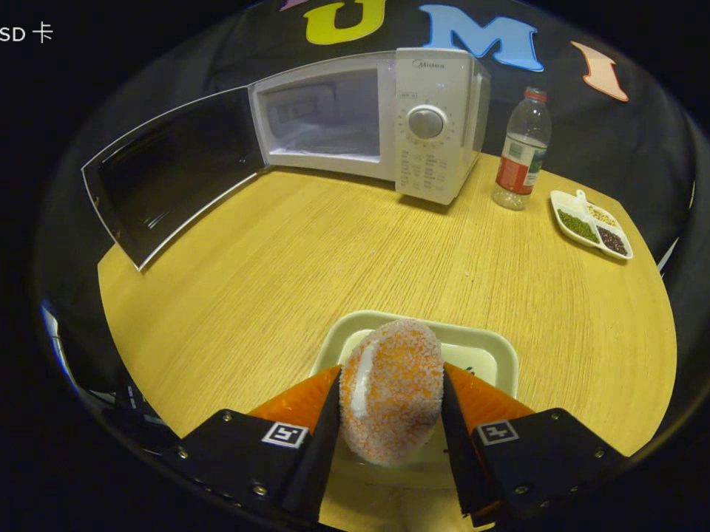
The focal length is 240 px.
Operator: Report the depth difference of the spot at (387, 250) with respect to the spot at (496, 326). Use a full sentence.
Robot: Subtracting the depth of the spot at (496, 326) from that of the spot at (387, 250) gives 0.081 m.
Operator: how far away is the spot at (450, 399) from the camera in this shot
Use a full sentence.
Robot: Seen from the camera, the spot at (450, 399) lies at a depth of 0.092 m.
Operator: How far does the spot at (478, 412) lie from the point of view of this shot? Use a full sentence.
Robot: Relative to the camera, the spot at (478, 412) sits at a depth of 0.073 m.
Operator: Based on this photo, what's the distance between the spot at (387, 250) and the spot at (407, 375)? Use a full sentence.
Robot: Between the spot at (387, 250) and the spot at (407, 375), the distance is 0.180 m.
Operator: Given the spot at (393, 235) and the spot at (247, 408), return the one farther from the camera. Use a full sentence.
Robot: When the spot at (393, 235) and the spot at (247, 408) are compared by camera distance, the farther is the spot at (393, 235).
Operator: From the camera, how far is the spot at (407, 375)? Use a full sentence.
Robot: In camera coordinates, the spot at (407, 375) has a depth of 0.102 m.
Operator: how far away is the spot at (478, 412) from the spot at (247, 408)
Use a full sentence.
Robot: The real-world distance between the spot at (247, 408) and the spot at (478, 412) is approximately 0.180 m.
